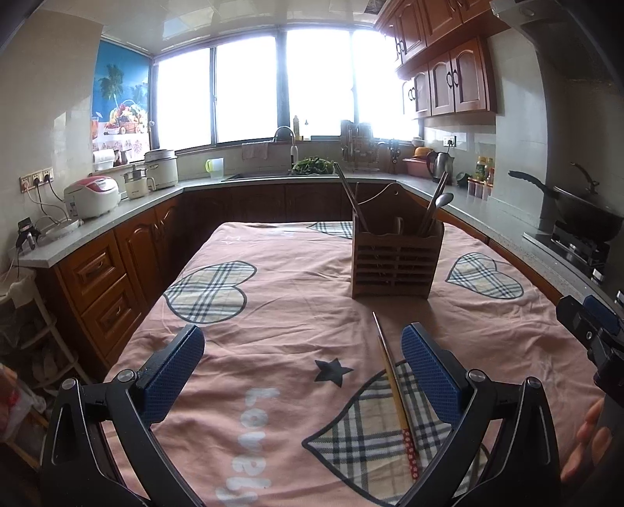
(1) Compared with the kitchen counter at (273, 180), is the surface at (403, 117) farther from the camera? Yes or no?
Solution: Yes.
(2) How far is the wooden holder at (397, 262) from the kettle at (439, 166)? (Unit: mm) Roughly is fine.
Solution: 1440
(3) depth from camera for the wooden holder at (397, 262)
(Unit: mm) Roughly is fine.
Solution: 363
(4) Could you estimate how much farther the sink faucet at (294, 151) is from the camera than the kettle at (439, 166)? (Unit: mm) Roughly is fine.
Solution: 385
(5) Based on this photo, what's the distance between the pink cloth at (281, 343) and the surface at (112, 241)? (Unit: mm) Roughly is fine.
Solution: 999
